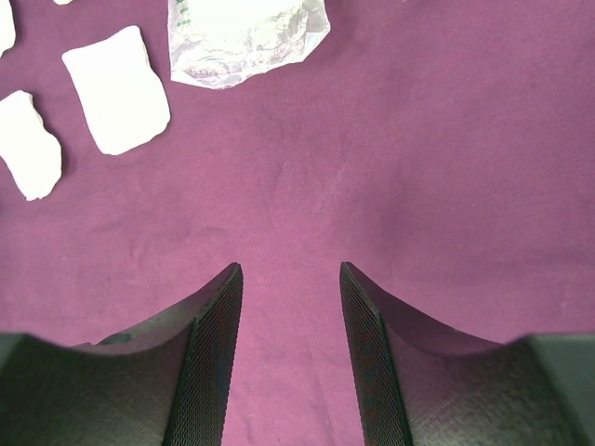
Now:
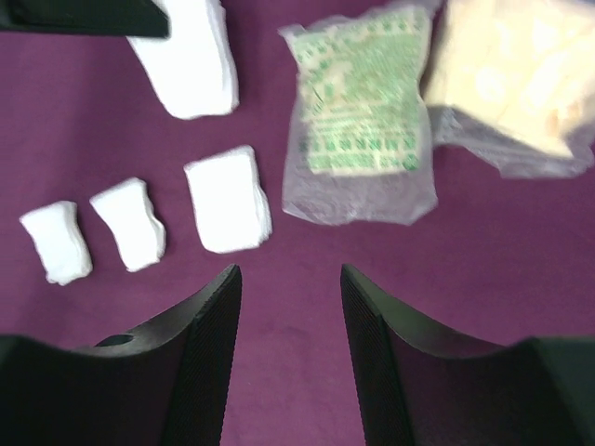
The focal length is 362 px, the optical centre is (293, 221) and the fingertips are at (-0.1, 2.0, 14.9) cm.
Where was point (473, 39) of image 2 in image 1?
out of view
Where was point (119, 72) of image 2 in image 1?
out of view
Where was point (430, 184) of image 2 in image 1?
[321, 9]
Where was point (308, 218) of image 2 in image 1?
[201, 85]
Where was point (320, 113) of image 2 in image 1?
out of view
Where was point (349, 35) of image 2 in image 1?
out of view
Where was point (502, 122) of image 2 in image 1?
out of view
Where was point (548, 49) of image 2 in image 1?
out of view
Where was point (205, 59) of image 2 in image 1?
out of view
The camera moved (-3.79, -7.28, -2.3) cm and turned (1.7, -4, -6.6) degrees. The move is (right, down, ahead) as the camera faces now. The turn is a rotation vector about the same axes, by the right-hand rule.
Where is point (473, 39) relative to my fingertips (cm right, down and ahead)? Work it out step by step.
Match in image 1: out of view, so can't triangulate
Estimated depth ≈ 18.2 cm
Right of the camera ≈ 9.2 cm
Down from the camera ≈ -9.3 cm
Offset = (right, down, depth) - fingertips = (9.2, -9.3, 18.2) - (-0.1, 2.0, 14.9) = (9.3, -11.3, 3.3) cm
Between the fingers? no
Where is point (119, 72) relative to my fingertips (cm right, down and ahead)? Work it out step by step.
Match in image 1: out of view, so can't triangulate
Estimated depth ≈ 29.0 cm
Right of the camera ≈ -14.1 cm
Down from the camera ≈ -12.2 cm
Offset = (right, down, depth) - fingertips = (-14.1, -12.2, 29.0) - (-0.1, 2.0, 14.9) = (-14.0, -14.2, 14.1) cm
Between the fingers? no
